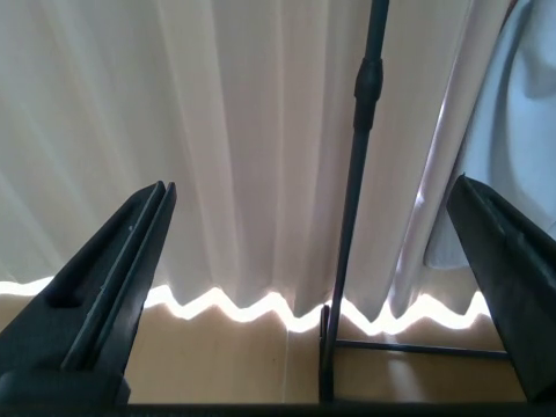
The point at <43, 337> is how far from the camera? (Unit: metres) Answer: Maybe 0.088 m.
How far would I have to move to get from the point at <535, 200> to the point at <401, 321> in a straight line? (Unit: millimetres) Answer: That's roughly 621 mm.
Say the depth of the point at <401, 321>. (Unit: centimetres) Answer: I'd estimate 109.5 cm.
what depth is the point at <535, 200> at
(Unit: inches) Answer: It's 22.8 in away.
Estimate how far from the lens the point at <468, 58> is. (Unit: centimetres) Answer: That's 58.3 cm.
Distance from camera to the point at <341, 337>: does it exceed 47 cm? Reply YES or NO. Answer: YES.
